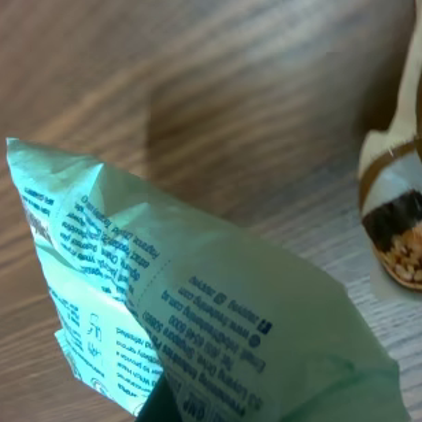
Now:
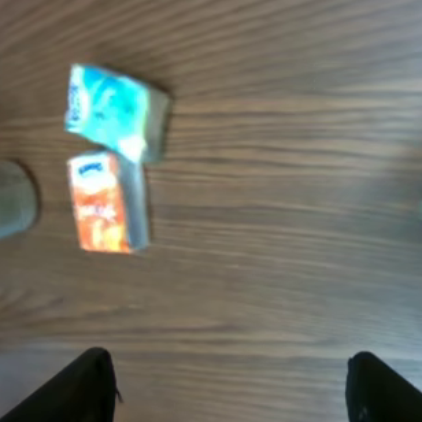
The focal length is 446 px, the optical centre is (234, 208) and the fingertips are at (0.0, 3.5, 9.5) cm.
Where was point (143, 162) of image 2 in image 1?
out of view
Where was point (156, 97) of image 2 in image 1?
out of view
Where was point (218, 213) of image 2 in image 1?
out of view
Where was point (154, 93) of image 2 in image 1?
out of view
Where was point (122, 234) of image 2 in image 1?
out of view
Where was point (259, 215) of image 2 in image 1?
[16, 321]
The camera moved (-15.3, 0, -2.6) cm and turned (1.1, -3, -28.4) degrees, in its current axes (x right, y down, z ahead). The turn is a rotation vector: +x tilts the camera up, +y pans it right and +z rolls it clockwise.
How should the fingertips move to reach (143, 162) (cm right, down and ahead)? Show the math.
In image 1: out of view, so can't triangulate
Depth by eye: about 30.7 cm
Right of the camera = (x - centre x) * depth / focal length = (143 - 234) * 30.7 / 446 = -6.3 cm
Down from the camera = (y - centre y) * depth / focal length = (162 - 208) * 30.7 / 446 = -3.2 cm
Offset = (right, down, depth) - fingertips = (-6.3, -3.2, 30.7) - (0.0, 3.5, 9.5) = (-6.3, -6.7, 21.2) cm
If I closed now, would that point be between the fingertips? no
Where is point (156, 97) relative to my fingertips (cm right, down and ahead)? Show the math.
In image 1: out of view, so can't triangulate
Depth by eye: about 29.3 cm
Right of the camera = (x - centre x) * depth / focal length = (156 - 234) * 29.3 / 446 = -5.1 cm
Down from the camera = (y - centre y) * depth / focal length = (97 - 208) * 29.3 / 446 = -7.3 cm
Offset = (right, down, depth) - fingertips = (-5.1, -7.3, 29.3) - (0.0, 3.5, 9.5) = (-5.1, -10.8, 19.8) cm
If I closed now, would that point be between the fingertips? no
